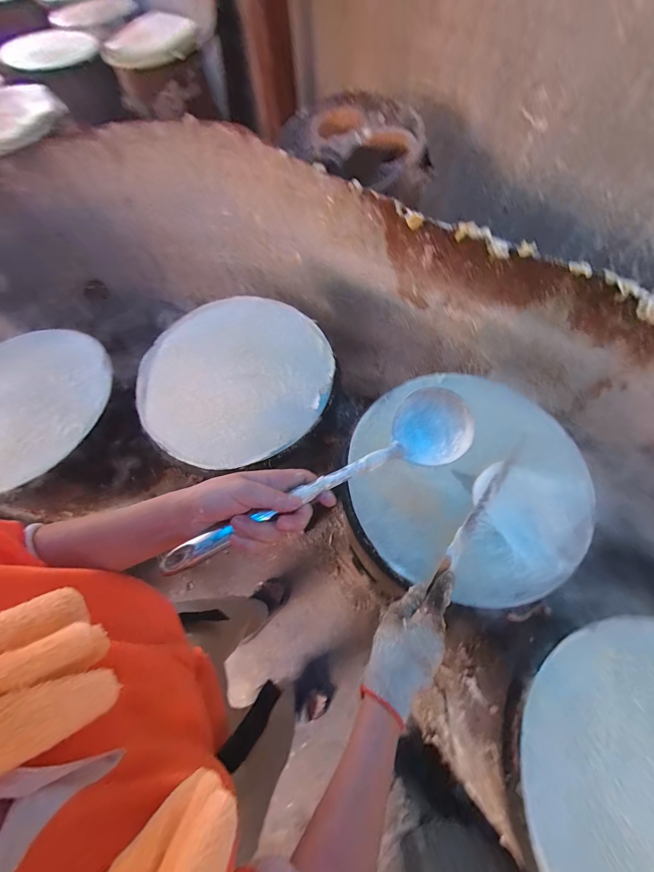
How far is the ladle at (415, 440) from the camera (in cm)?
33.9
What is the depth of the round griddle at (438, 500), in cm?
51.1
